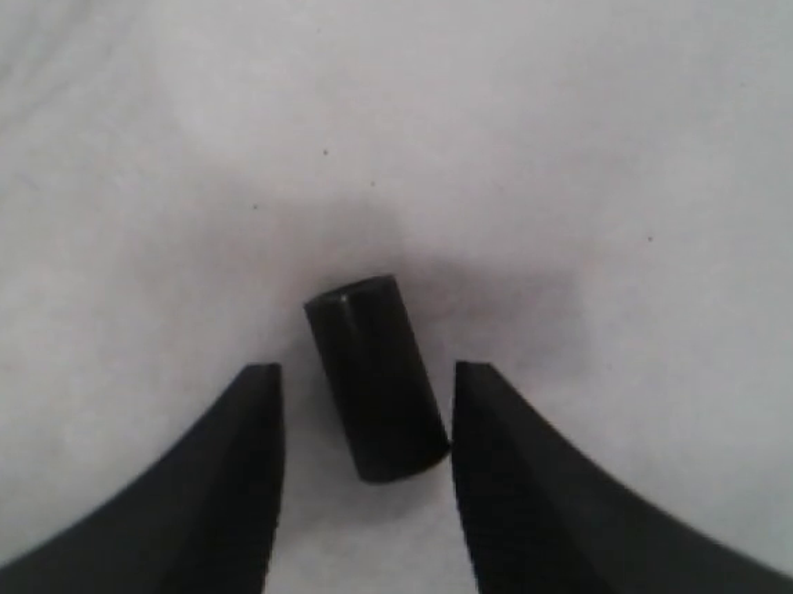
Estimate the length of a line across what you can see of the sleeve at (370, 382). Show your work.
Real size: about 1.7 cm
Opposite edges: (333, 395), (423, 366)
Apparent size = sqrt((423 - 333)^2 + (395 - 366)^2) = 95 px
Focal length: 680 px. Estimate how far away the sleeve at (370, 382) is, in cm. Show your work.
Distance = focal length * real size / apparent size = 680 * 1.7 / 95 = 12.2 cm
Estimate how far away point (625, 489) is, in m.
0.078
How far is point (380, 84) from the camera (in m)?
0.135
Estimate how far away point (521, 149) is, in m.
0.142
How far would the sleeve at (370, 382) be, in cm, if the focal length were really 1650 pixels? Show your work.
Distance = focal length * real size / apparent size = 1650 * 1.7 / 95 = 29.5 cm
